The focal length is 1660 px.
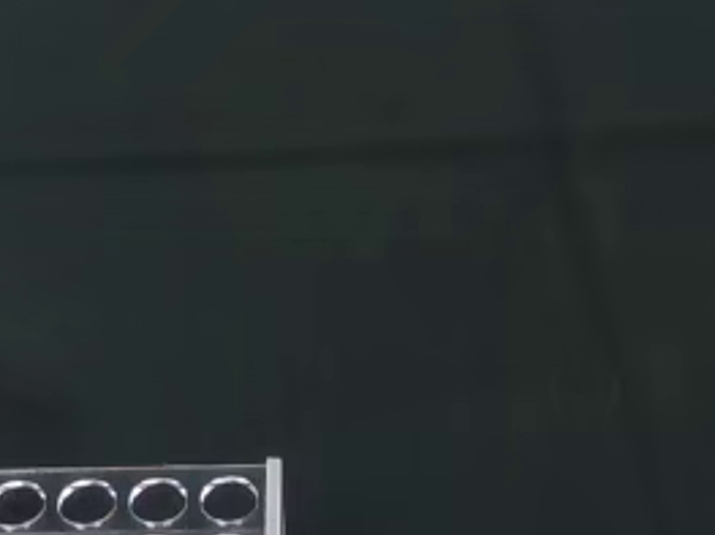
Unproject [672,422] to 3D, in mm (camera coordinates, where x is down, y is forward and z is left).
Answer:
(63, 682, -127)

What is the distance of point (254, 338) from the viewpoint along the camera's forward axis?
2.347 feet

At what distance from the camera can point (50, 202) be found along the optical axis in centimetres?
78.5

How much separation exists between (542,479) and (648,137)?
9.18 inches

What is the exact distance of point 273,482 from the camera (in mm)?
564

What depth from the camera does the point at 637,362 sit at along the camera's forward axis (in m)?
0.708

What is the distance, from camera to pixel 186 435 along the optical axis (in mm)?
674

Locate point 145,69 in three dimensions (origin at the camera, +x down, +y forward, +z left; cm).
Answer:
(-10.5, 86.6, 11.2)

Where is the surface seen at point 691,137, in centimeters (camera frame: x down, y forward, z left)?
(-6.5, 82.5, -16.4)

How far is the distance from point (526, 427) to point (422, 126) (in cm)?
20.6

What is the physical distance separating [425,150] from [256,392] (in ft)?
0.594

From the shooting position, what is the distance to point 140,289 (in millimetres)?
738

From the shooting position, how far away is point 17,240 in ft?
2.502

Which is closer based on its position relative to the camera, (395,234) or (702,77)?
(395,234)

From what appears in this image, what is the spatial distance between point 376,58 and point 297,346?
0.219m

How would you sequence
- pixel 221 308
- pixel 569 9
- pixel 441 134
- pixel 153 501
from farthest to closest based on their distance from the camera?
pixel 569 9, pixel 441 134, pixel 221 308, pixel 153 501

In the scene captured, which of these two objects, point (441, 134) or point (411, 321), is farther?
point (441, 134)

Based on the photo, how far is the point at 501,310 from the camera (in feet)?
2.395

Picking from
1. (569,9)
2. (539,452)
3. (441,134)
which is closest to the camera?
(539,452)

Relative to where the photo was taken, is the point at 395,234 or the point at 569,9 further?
the point at 569,9

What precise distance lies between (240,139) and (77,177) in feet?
0.274

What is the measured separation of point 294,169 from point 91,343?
0.148 meters

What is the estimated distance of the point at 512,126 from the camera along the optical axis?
2.723ft
